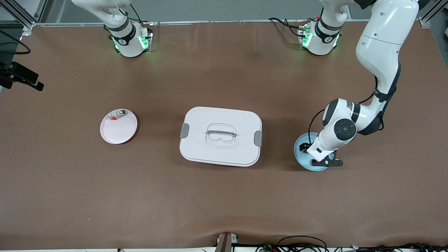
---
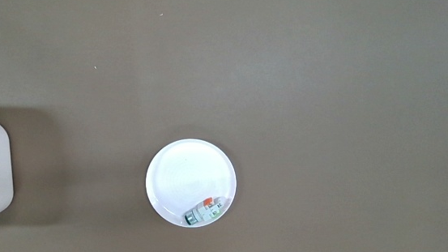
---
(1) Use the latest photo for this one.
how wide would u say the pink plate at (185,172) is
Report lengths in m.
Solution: 0.186
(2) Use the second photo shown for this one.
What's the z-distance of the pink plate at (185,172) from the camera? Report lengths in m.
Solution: 0.649
